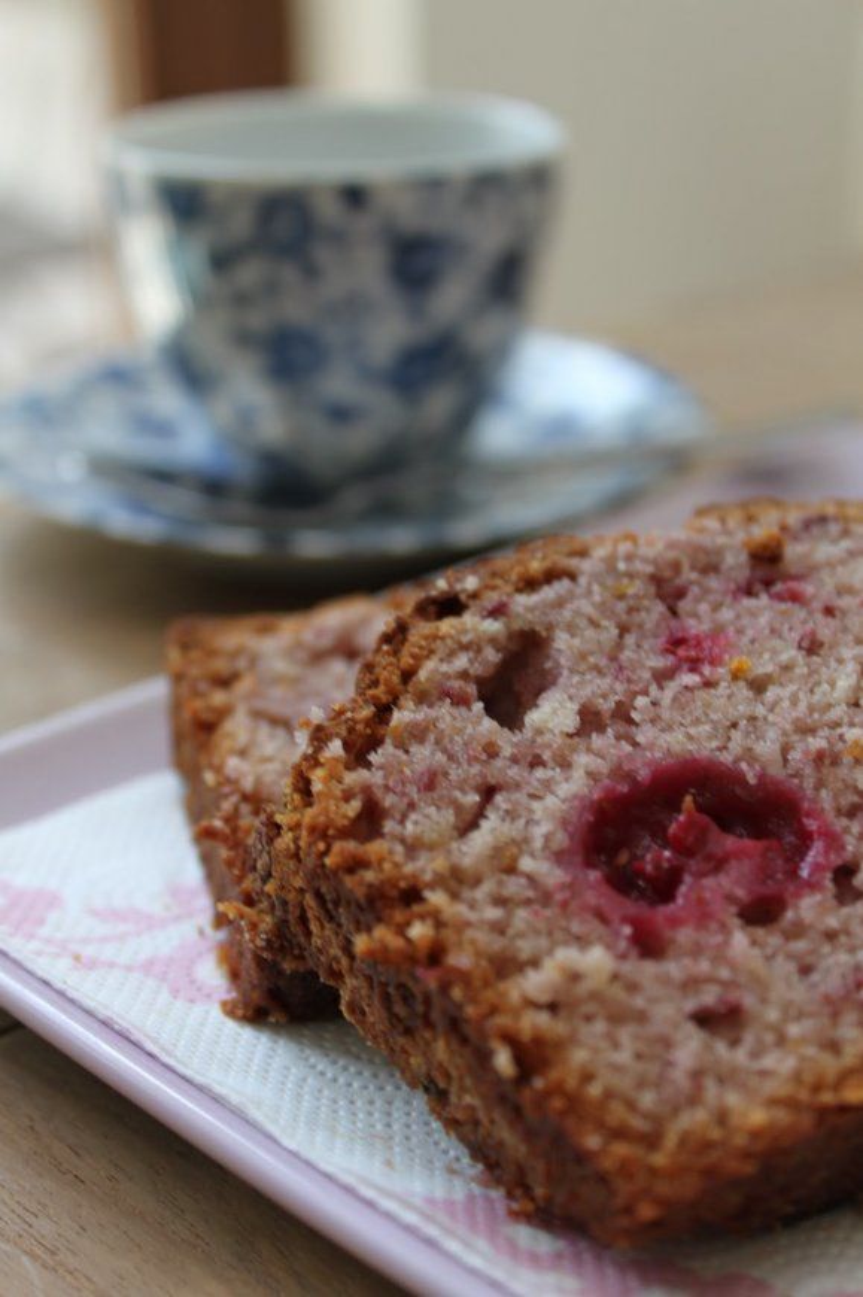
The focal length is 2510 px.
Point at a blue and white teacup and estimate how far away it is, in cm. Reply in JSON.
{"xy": [333, 266], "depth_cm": 43.4}
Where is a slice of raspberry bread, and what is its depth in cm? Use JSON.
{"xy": [255, 761], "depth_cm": 33.7}
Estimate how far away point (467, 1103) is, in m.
0.29
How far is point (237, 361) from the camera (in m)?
0.45
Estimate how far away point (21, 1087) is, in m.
0.31
